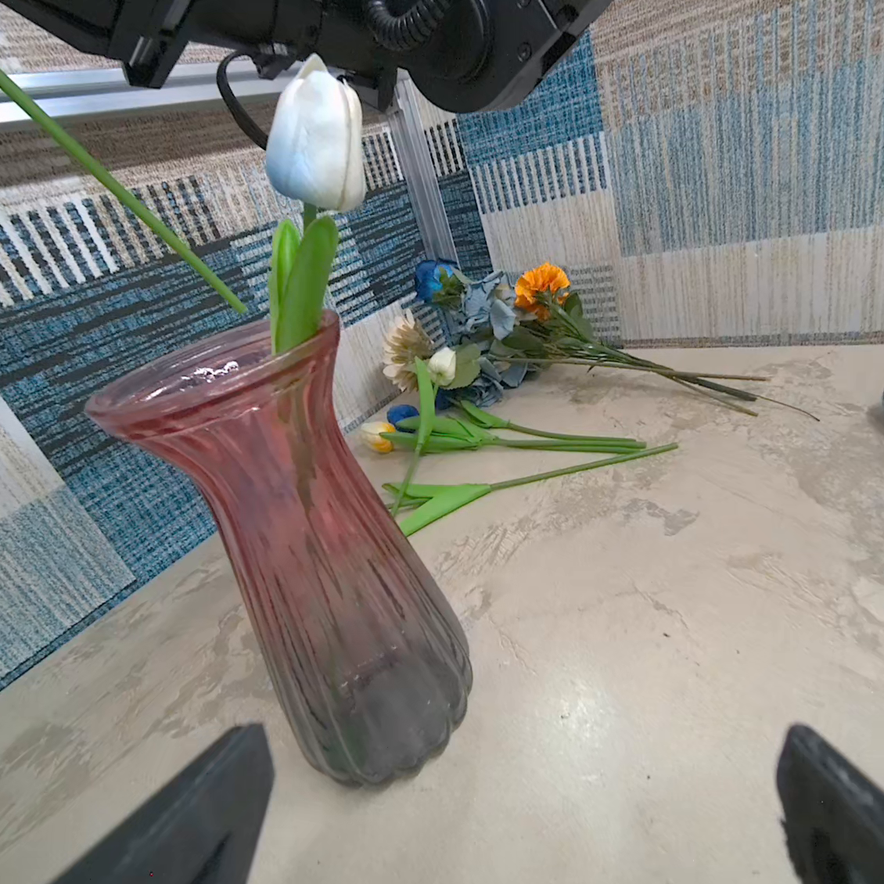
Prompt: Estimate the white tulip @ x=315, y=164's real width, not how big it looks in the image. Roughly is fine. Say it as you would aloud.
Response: three centimetres

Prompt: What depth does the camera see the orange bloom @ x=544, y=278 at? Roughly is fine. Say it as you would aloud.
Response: sixty-five centimetres

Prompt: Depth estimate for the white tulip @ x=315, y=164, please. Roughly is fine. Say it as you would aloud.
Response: seventeen centimetres

